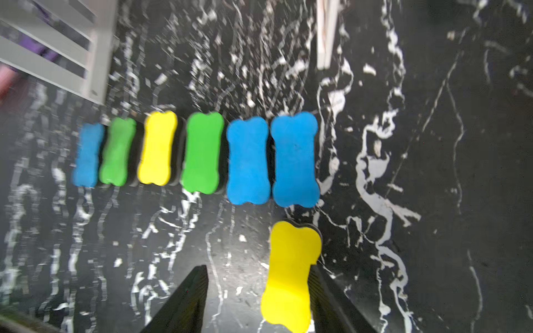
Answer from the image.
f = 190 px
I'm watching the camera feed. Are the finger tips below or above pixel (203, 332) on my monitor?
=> Above.
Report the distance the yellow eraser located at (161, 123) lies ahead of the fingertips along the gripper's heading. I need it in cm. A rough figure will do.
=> 13
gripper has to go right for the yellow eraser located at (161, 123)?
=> No.
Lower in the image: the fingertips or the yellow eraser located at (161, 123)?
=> The fingertips.
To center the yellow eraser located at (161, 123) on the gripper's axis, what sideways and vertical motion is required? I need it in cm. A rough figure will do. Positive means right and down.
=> -10, -4
